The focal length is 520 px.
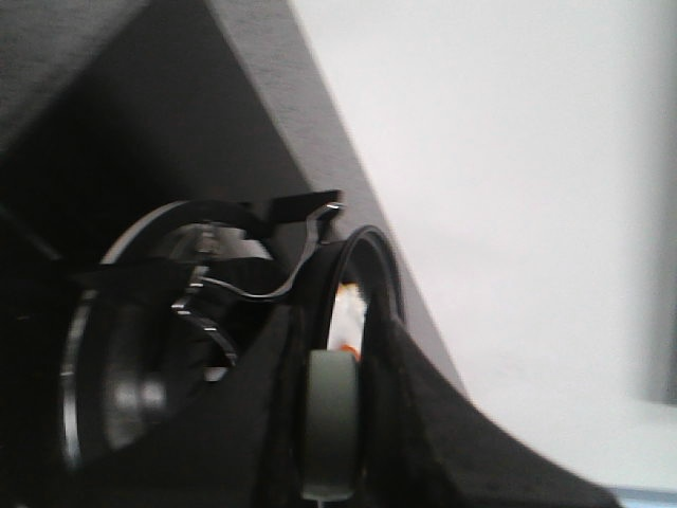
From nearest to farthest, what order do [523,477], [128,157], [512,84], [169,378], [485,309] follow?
1. [523,477]
2. [169,378]
3. [128,157]
4. [512,84]
5. [485,309]

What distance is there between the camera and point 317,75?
1.435 feet

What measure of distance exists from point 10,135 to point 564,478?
0.703 ft

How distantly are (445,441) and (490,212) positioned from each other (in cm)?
48.6

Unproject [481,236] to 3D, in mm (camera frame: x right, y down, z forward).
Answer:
(155, 6, 564)

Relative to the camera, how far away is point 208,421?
71 mm

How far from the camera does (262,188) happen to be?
35.0 centimetres

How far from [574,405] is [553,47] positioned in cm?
64.5

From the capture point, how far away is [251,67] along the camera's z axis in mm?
349

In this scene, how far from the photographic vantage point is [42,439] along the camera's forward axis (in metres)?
0.197

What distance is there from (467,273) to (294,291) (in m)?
0.413

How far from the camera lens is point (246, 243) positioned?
293 mm

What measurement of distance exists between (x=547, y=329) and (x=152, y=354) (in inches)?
22.56

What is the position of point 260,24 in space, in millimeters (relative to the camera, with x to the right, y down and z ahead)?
(-55, -143, 363)

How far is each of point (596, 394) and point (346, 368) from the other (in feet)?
2.632

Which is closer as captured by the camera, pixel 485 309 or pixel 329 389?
pixel 329 389

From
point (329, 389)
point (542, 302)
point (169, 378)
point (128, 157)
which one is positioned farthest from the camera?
point (542, 302)

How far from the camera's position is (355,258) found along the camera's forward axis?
1.128 ft

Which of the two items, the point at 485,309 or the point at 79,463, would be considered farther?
the point at 485,309

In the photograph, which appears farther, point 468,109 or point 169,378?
point 468,109

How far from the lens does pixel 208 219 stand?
0.271 meters

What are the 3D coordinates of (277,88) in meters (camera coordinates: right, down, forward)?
(-0.045, -0.103, 0.377)

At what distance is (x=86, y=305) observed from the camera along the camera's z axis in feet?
0.691
